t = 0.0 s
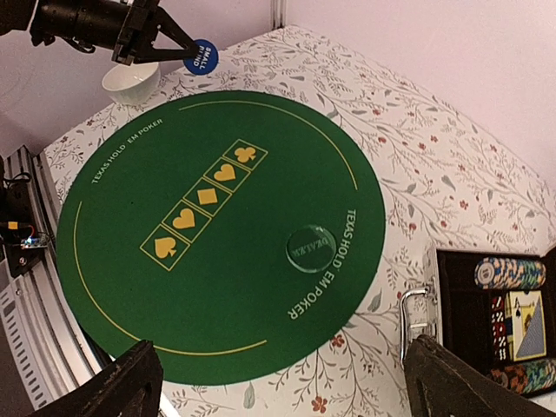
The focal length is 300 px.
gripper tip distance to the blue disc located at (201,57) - 35.8 centimetres
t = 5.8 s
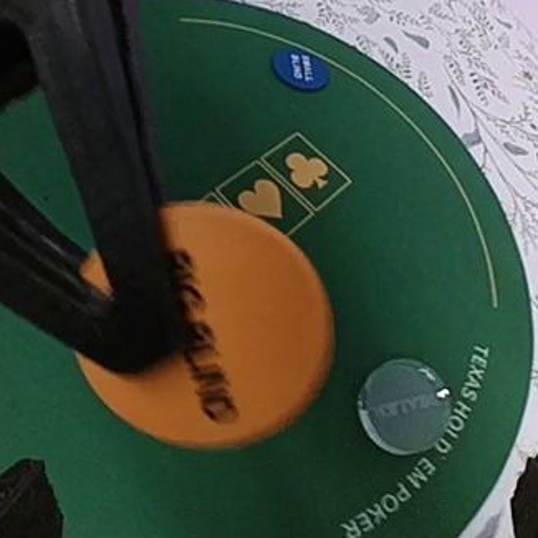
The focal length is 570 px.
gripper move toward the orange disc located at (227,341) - Left by 1.1 centimetres, then up by 2.2 centimetres, then forward by 1.7 centimetres
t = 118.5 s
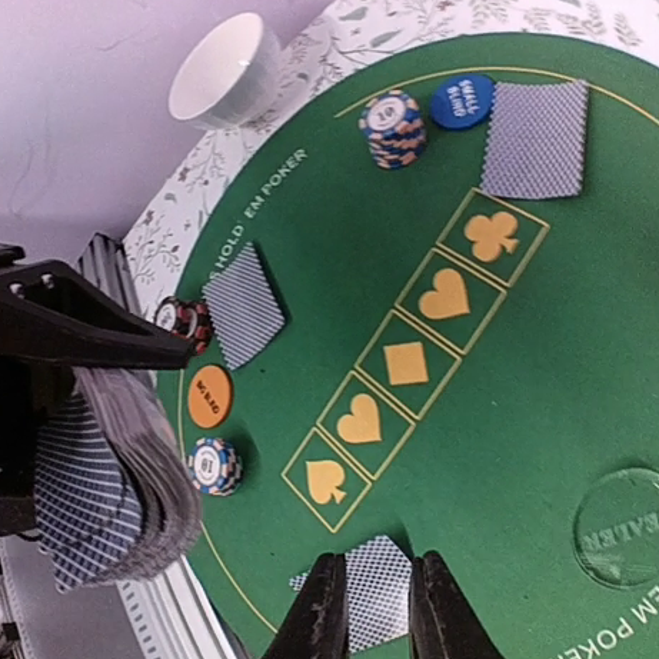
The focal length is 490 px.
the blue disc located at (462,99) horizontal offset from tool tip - Right by 6.2 centimetres
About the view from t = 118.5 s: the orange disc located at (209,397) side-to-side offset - Left by 12.5 centimetres
